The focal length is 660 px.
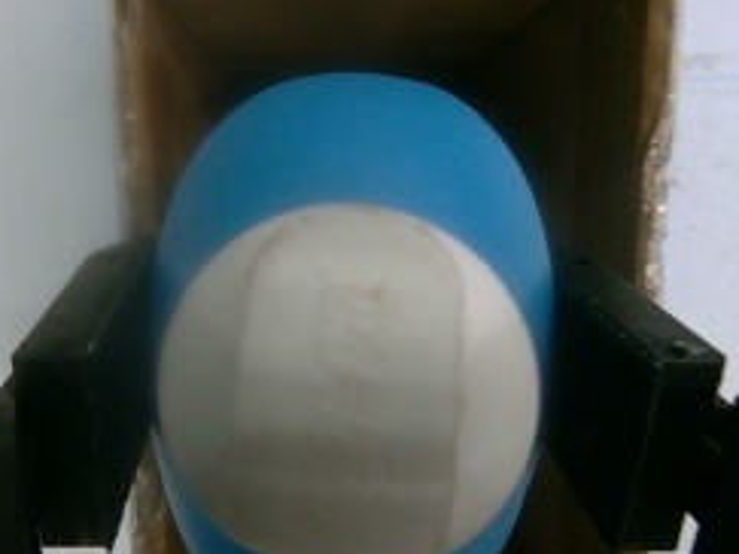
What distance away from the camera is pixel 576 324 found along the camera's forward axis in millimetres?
89

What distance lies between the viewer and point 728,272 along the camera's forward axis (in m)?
0.301

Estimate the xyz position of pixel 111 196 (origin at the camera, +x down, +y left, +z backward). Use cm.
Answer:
(-3.6, 11.4, -27.8)

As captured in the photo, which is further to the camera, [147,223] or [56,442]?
[147,223]

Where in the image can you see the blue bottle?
(357, 175)

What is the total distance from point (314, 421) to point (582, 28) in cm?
11.5

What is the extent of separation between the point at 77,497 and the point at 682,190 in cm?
28.3

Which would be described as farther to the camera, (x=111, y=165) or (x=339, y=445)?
(x=111, y=165)

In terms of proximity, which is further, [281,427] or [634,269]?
[634,269]

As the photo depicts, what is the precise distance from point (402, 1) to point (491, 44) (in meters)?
0.056

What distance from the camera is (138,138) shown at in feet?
0.390

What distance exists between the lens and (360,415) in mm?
70

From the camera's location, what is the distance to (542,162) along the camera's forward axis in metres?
0.176

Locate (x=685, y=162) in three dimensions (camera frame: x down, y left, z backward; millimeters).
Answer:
(-48, -129, -294)

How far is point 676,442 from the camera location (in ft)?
0.256

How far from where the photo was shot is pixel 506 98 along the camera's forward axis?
197 mm

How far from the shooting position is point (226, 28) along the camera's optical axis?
0.154 m
